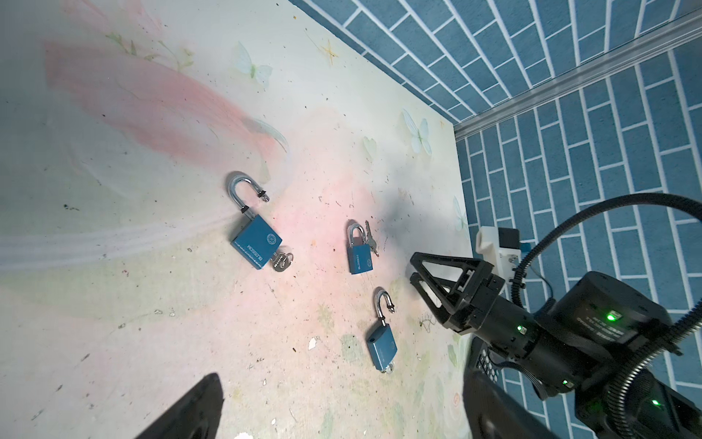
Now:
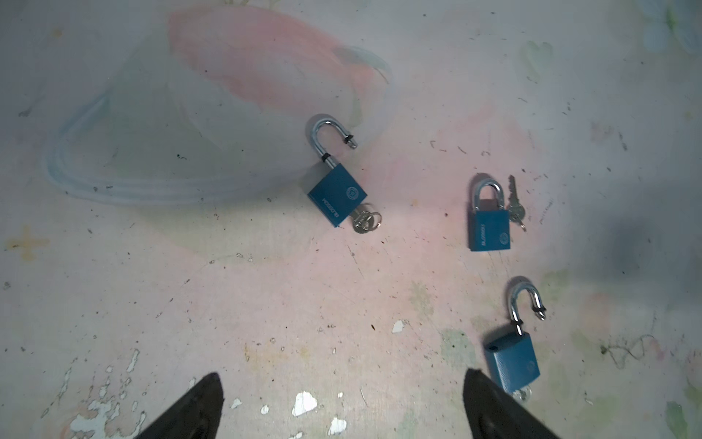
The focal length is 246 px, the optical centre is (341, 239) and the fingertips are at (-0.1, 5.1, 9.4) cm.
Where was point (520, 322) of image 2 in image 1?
[383, 317]
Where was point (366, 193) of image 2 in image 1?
[281, 238]
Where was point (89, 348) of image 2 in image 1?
out of view
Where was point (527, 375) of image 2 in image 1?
[391, 352]
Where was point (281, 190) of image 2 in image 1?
[202, 240]
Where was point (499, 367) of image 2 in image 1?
[377, 353]
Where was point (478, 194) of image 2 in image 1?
[351, 233]
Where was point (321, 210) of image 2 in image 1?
[246, 255]
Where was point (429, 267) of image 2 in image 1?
[327, 290]
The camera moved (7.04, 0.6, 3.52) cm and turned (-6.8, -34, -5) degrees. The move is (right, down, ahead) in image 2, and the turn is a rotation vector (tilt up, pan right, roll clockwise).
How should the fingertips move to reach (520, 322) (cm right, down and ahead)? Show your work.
In image 1: (383, 317)
Lens distortion: small
With the camera's turn undone = (383, 317) rotated by (6.8, 34, 5) degrees = (560, 318)
Disparity in x = 560 - 520 = 40 px
Pixels from centre = 560 - 341 = 219 px
Depth = (focal length × move right - pixels from centre × move ahead) / disparity = (246 × 7.04 - 219 × 3.52) / 40 = (1731.84 - 770.88) / 40 = 960.96 / 40 = 24.0 cm
Right of the camera ≈ 17.6 cm
Down from the camera ≈ 7.5 cm
Offset = (right, down, depth) - fingertips = (17.6, 7.5, 24.0) - (-0.1, 5.1, 9.4) = (17.7, 2.4, 14.6) cm
If I closed now, would that point be between the fingertips? no
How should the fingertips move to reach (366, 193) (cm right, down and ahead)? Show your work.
In image 1: (281, 238)
Lens distortion: small
With the camera's turn undone = (281, 238) rotated by (6.8, 34, 5) degrees = (434, 208)
Disparity in x = 434 - 366 = 68 px
Pixels from centre = 434 - 341 = 93 px
Depth = (focal length × move right - pixels from centre × move ahead) / disparity = (246 × 7.04 - 93 × 3.52) / 68 = (1731.84 - 327.36) / 68 = 1404.48 / 68 = 20.7 cm
Right of the camera ≈ 2.0 cm
Down from the camera ≈ -3.6 cm
Offset = (right, down, depth) - fingertips = (2.0, -3.6, 20.7) - (-0.1, 5.1, 9.4) = (2.1, -8.7, 11.3) cm
If I closed now, would that point be between the fingertips? no
